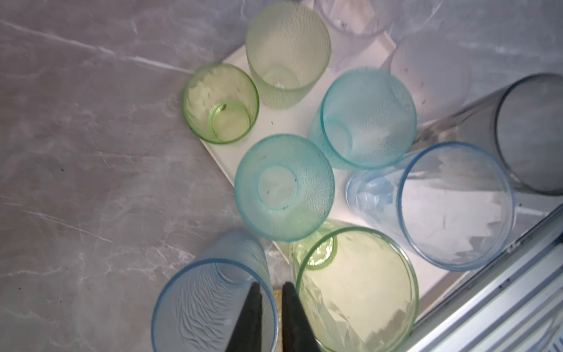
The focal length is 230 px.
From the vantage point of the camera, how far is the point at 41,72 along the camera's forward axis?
281mm

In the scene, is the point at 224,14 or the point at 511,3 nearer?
the point at 224,14

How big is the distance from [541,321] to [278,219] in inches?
15.45

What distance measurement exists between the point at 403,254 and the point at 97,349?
0.356 meters

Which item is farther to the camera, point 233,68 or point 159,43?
point 159,43

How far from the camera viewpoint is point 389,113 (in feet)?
0.624

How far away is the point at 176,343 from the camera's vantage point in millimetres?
162

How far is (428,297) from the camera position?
12.09 inches

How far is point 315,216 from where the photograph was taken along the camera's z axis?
0.600 feet

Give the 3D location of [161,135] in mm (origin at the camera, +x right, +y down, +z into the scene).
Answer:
(-155, -49, 290)

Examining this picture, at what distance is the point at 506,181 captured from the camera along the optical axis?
17.0cm

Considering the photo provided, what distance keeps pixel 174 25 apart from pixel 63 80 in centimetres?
15.7

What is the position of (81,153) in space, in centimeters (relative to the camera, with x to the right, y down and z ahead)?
(-25.4, -2.7, 28.3)

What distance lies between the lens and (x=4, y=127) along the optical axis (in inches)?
10.89

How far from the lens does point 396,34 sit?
31.7 centimetres

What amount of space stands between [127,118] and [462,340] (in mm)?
505

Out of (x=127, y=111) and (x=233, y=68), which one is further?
(x=127, y=111)

